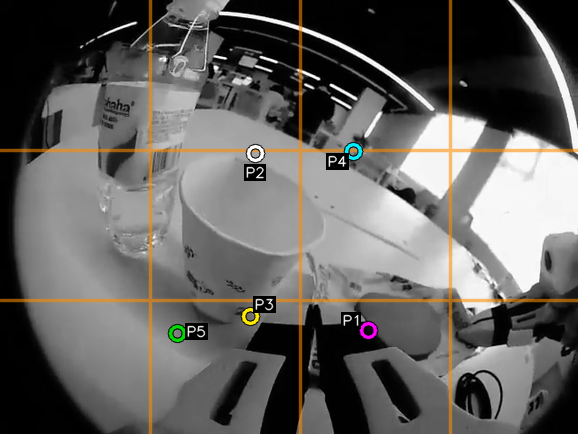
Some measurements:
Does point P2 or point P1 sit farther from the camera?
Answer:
point P2
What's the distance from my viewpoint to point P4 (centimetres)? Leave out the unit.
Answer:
294.9
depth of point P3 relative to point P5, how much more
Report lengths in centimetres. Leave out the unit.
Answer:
3.6
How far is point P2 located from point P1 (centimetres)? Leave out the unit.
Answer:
39.3
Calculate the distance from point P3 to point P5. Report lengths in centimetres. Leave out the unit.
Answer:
5.2
